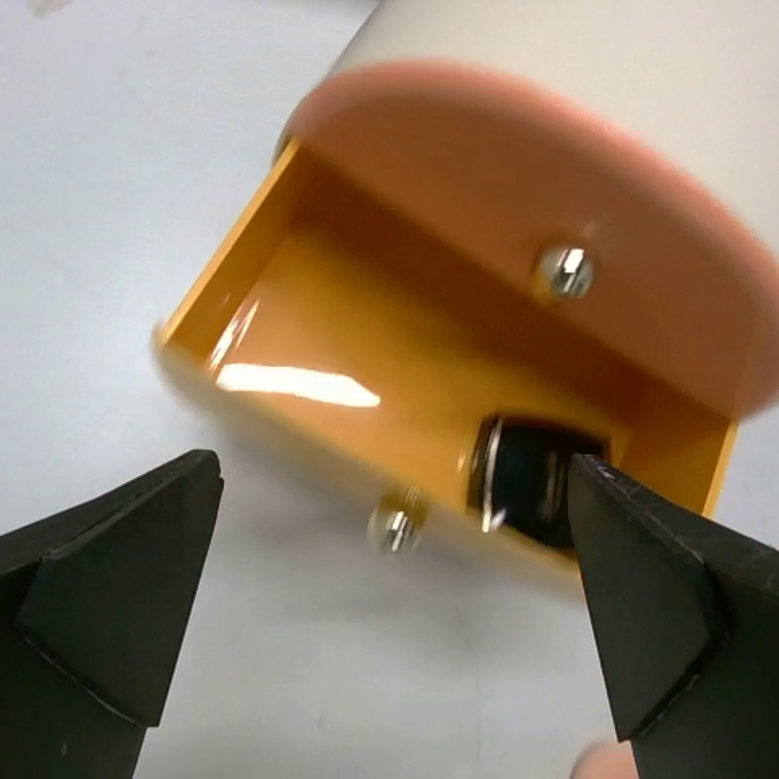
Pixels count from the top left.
- Width across the shiny round metal knob at [567, 266], please. In cm, please. Round it.
- 2 cm.
- camera to the shiny round metal knob at [567, 266] distance pls
[A] 12 cm
[B] 7 cm
[C] 4 cm
[D] 21 cm
- D
